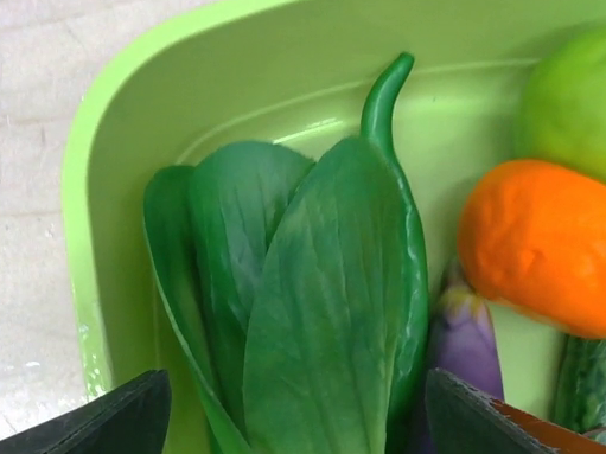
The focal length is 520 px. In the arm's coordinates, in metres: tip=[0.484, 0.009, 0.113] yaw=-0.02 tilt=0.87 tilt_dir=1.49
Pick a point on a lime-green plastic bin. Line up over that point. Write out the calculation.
Lime-green plastic bin: at (103, 212)
Going straight down, the gripper lands at: (292, 374)
Gap right in the picture ≈ -0.063 m
Gap up in the picture ≈ 0.054 m
Picture right, in the arm's axes = (cos(yaw), sin(yaw)) = (cos(-0.02), sin(-0.02)) = (1.000, -0.020)
Picture up, in the arm's axes = (-sin(yaw), cos(yaw)) = (0.020, 1.000)
Move = gap right · picture right + gap up · picture up = -0.063 · (1.000, -0.020) + 0.054 · (0.020, 1.000) = (-0.062, 0.055) m
Target = tip + move = (0.484, 0.009) + (-0.062, 0.055) = (0.422, 0.064) m
Length of the move = √((-0.062)² + 0.055²) = 0.083 m
Lined up already (within 0.02 m)? 0.083 ≥ 0.02, so no
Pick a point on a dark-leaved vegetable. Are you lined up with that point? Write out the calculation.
Dark-leaved vegetable: at (303, 307)
Going straight down, the gripper lands at: (292, 374)
Gap right in the picture ≈ 0.004 m
Gap up in the picture ≈ 0.021 m
Picture right, in the arm's axes = (cos(yaw), sin(yaw)) = (cos(-0.02), sin(-0.02)) = (1.000, -0.020)
Picture up, in the arm's axes = (-sin(yaw), cos(yaw)) = (0.020, 1.000)
Move = gap right · picture right + gap up · picture up = 0.004 · (1.000, -0.020) + 0.021 · (0.020, 1.000) = (0.004, 0.021) m
Target = tip + move = (0.484, 0.009) + (0.004, 0.021) = (0.488, 0.030) m
Length of the move = √(0.004² + 0.021²) = 0.021 m
Lined up (within 0.02 m)? 0.021 ≥ 0.02, so no
